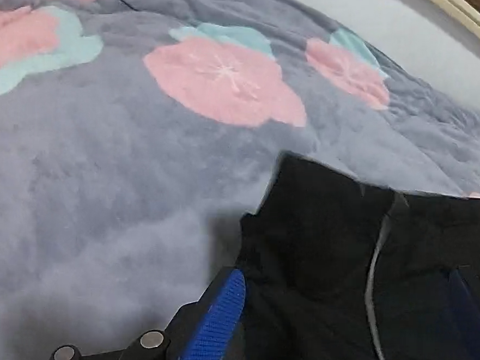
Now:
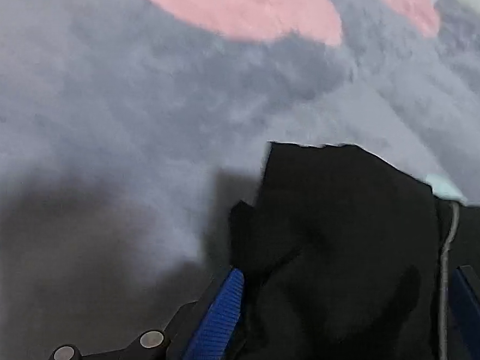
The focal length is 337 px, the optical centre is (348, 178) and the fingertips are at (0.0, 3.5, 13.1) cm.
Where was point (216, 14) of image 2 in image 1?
[219, 110]
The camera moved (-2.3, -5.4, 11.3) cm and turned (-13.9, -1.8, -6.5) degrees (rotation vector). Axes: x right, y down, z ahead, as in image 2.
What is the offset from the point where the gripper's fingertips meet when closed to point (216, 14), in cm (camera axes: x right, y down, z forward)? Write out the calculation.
Match in image 1: (219, 110)
Lens distortion: too large to triangulate
Depth ≈ 21.7 cm
Right of the camera ≈ -9.9 cm
Down from the camera ≈ -12.3 cm
Offset = (right, down, depth) - fingertips = (-9.9, -12.3, 21.7) - (0.0, 3.5, 13.1) = (-9.9, -15.8, 8.6) cm
Between the fingers? no
